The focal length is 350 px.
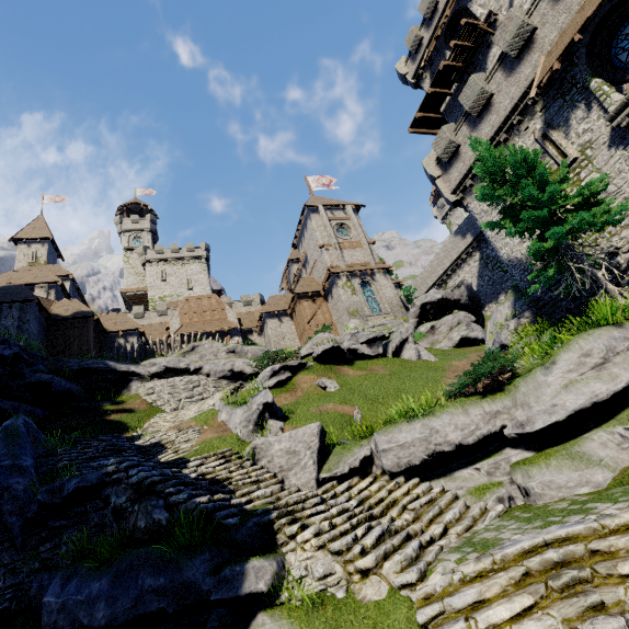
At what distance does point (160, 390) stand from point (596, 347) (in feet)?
70.1

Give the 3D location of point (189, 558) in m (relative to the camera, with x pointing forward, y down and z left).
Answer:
(6.42, 4.44, 2.29)

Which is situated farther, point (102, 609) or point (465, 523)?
point (465, 523)

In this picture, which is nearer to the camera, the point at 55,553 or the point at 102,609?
the point at 102,609

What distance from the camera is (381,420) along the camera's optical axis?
14113 millimetres

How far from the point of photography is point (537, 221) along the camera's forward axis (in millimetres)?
13286

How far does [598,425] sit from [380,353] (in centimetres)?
1348

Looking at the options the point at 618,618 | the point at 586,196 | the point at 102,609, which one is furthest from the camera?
the point at 586,196

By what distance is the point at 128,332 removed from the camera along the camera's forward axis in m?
31.9

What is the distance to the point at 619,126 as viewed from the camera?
14.1 metres

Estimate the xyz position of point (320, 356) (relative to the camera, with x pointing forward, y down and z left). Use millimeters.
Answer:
(19385, 2326, -331)

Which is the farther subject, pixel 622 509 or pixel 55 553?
pixel 55 553

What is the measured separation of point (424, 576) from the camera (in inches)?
225

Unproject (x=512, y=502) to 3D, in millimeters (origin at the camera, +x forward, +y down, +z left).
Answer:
(8027, 4263, -4488)

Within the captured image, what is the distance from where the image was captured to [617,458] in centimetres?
734

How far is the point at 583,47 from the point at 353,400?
59.4 feet

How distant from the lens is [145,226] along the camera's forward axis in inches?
2580

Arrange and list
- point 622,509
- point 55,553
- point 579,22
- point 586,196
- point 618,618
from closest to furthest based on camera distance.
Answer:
1. point 618,618
2. point 622,509
3. point 55,553
4. point 586,196
5. point 579,22

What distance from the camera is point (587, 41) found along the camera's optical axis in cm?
1482

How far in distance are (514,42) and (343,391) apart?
18802 millimetres

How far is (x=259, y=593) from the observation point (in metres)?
6.01

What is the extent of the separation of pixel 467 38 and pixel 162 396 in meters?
32.6

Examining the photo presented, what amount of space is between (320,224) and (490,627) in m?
35.4
